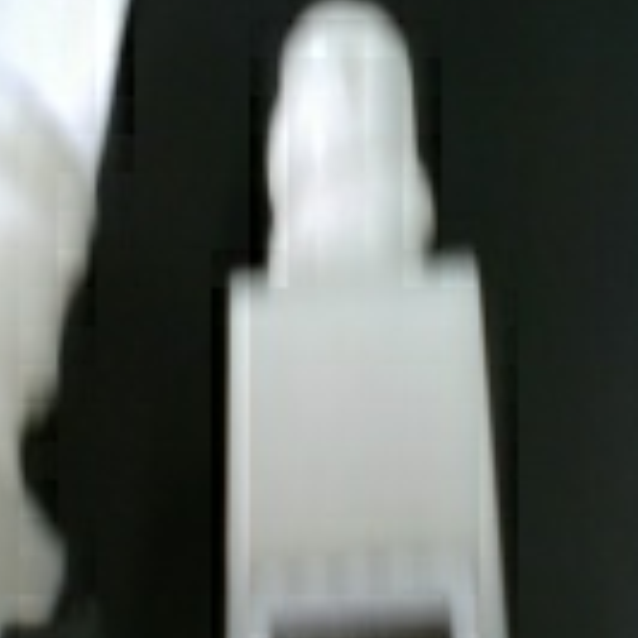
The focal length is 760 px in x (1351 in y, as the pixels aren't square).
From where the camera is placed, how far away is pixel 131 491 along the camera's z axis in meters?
0.13

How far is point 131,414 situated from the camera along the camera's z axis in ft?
0.45

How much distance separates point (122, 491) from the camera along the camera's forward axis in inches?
5.27

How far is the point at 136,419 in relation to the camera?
0.14 metres
